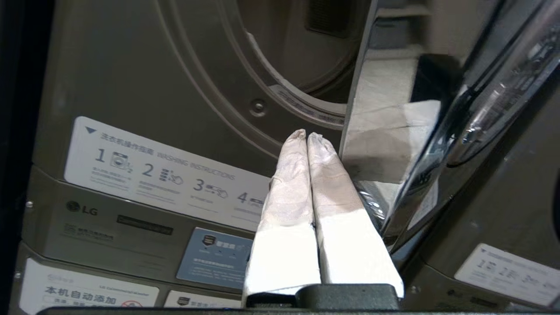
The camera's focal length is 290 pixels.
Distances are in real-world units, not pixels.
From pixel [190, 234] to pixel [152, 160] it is 12.7 centimetres.
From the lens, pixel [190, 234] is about 42.7 centimetres away.
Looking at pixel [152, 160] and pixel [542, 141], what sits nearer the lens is pixel [152, 160].
